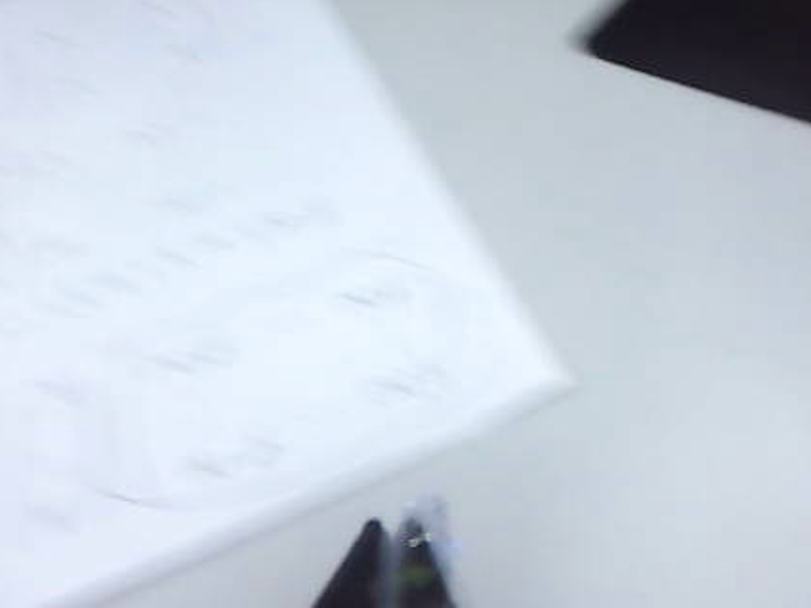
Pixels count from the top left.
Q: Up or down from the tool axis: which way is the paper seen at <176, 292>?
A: down
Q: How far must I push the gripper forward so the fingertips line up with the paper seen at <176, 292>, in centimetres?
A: 14.5 cm
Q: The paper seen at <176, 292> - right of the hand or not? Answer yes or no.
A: no
